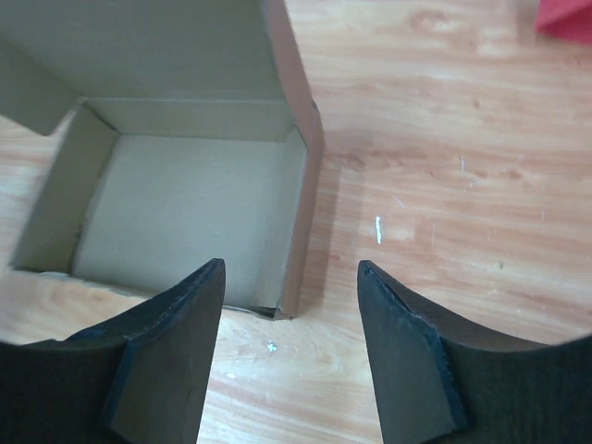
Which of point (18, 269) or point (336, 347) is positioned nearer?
point (336, 347)

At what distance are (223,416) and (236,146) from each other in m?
0.266

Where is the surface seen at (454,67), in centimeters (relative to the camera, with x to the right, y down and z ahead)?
(17.2, -16.3, 38.0)

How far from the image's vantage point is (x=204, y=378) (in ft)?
0.393

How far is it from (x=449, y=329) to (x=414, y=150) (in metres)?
0.306

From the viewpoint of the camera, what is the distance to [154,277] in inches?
14.22

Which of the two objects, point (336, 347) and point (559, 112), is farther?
point (559, 112)

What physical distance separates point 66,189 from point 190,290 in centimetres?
34.0

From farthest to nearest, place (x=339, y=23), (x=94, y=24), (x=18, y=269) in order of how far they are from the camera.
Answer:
(x=339, y=23)
(x=18, y=269)
(x=94, y=24)

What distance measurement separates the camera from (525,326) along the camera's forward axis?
0.288 m

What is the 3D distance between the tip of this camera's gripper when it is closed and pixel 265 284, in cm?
17.8

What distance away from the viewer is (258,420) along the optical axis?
0.301 m

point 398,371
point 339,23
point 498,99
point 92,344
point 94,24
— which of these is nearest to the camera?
point 92,344

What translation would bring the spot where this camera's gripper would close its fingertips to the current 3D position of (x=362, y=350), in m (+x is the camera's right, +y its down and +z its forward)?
(0.065, 0.091, 0.156)

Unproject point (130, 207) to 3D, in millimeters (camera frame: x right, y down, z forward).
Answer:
(-179, -13, 395)

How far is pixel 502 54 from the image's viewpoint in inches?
14.74

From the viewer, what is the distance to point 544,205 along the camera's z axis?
316 millimetres

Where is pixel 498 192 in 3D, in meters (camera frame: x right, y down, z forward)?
(0.188, -0.025, 0.328)

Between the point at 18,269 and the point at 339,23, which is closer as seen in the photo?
the point at 18,269

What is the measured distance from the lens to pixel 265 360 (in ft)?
1.036

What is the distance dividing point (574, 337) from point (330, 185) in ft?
0.778

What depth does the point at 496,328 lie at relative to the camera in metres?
0.291

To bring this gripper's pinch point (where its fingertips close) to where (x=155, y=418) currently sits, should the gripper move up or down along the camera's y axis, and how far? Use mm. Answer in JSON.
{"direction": "down", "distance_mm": 24}

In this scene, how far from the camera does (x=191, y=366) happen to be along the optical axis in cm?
10.5

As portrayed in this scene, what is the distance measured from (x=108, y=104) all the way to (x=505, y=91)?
40.8 centimetres

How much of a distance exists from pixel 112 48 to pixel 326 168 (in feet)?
0.703

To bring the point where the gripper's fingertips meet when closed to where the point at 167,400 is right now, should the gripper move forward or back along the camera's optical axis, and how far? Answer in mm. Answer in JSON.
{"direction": "back", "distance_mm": 64}
